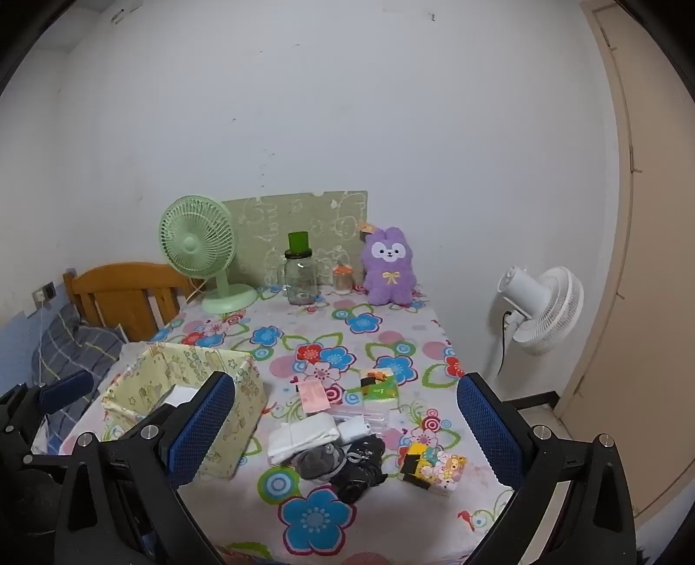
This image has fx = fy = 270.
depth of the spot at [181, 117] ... 23 inches
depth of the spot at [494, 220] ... 28 inches
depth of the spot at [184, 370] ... 15 inches
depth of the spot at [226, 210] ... 22 inches
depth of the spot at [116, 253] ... 31 inches
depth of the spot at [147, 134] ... 24 inches
